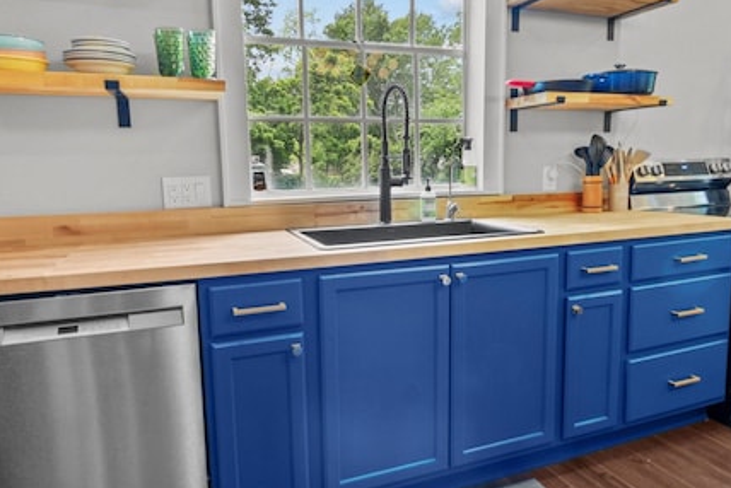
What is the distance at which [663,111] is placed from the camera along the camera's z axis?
2929 mm

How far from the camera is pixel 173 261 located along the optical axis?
1.50 meters

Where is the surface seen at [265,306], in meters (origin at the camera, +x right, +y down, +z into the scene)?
(-0.28, 0.18, 1.56)

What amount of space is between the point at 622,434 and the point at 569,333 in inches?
24.2

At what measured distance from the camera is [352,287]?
1660 mm

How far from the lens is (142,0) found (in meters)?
1.92

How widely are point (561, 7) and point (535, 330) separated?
1.57 meters

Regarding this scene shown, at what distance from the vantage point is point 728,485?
6.42 feet

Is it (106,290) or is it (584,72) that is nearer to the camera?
(106,290)

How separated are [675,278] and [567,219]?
47 cm

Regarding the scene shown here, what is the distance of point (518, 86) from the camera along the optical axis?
2.52 m

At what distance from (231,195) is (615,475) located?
5.81 ft

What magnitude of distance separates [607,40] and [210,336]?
240cm

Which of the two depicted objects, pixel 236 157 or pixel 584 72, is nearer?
pixel 236 157

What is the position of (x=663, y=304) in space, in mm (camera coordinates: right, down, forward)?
(1171, 238, 2164)

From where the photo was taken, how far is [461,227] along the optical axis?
7.66 feet

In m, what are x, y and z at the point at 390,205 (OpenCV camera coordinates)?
(0.10, -0.16, 2.24)

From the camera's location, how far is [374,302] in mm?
1697

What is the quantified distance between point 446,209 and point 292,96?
814 millimetres

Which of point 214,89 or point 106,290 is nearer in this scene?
point 106,290

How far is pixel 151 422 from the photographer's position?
1481mm

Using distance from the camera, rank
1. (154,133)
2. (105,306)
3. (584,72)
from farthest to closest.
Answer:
(584,72) → (154,133) → (105,306)

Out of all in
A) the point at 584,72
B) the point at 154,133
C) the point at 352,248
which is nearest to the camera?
the point at 352,248
